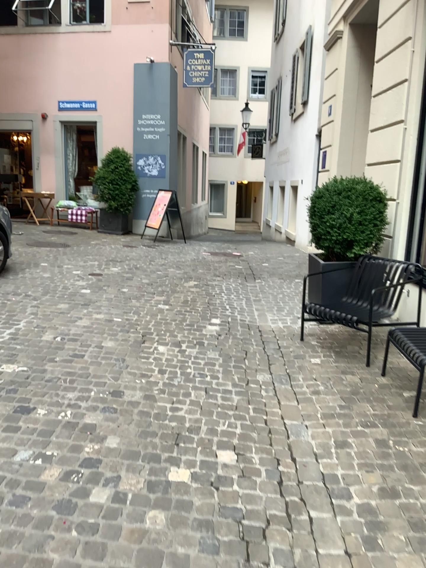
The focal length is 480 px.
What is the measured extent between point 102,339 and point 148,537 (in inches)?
83.7

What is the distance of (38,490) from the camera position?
210cm

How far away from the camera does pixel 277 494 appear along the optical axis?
224cm

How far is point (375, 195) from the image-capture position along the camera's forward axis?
14.4ft

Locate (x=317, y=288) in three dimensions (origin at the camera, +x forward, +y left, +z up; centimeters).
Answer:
(455, -101, -10)

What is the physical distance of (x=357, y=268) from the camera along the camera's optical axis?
4.59 metres

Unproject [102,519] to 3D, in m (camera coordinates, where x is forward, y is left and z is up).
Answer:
(1.97, 0.46, -1.00)

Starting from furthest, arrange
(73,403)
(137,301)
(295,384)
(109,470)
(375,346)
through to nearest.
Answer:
1. (137,301)
2. (375,346)
3. (295,384)
4. (73,403)
5. (109,470)

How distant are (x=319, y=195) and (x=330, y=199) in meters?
0.14

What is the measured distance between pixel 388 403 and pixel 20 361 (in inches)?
99.1

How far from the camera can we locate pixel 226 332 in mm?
4320

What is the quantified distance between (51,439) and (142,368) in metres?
1.04

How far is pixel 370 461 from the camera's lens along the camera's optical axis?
2.50 m

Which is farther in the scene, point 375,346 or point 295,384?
point 375,346

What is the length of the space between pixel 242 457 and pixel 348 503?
1.89 feet

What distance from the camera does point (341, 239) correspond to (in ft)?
14.8

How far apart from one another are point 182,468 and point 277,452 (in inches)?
21.6

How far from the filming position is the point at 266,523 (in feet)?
6.74

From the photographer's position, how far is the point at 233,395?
10.5 ft

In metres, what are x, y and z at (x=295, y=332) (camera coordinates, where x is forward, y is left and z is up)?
(4.45, -0.78, -0.52)

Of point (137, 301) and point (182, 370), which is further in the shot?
point (137, 301)

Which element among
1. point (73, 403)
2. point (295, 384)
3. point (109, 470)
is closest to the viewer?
point (109, 470)
